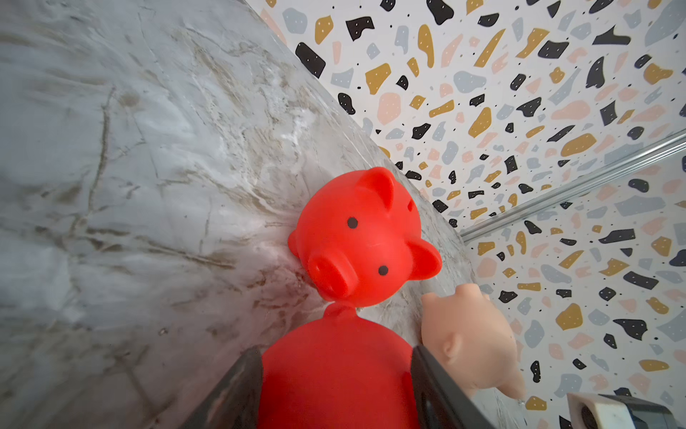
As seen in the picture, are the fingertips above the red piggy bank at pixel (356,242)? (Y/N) N
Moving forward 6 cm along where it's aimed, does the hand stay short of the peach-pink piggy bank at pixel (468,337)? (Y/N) Y
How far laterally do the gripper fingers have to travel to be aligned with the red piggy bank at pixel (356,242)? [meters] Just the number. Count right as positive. 0.011
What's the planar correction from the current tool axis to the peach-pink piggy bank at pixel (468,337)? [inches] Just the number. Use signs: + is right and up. 5.5, -5.3
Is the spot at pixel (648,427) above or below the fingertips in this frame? below
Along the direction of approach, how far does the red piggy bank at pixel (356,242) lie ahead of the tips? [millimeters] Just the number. 74
